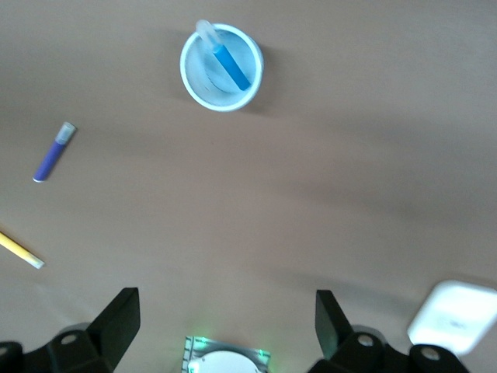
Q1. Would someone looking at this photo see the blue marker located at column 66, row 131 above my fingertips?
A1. yes

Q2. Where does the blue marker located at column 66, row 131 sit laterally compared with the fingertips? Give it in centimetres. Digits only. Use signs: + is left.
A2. +27.8

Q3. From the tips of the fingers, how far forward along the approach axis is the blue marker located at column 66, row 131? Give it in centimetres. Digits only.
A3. 32.7

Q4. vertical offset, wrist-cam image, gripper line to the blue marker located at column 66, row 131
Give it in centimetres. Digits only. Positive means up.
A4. +11.2

